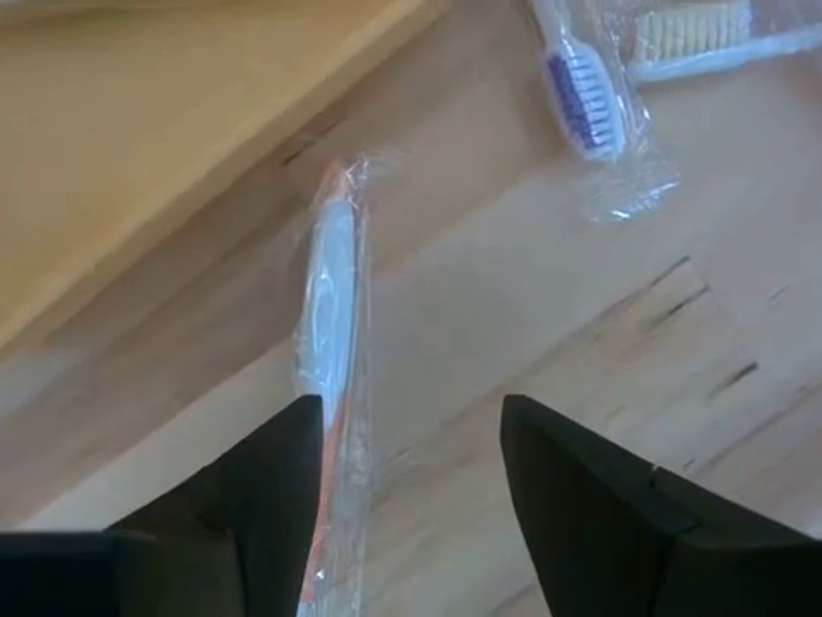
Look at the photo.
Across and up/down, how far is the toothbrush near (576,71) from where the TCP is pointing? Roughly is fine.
Adjust 43 mm right and 66 mm up.

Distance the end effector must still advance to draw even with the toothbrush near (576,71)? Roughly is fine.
Close to 59 mm.

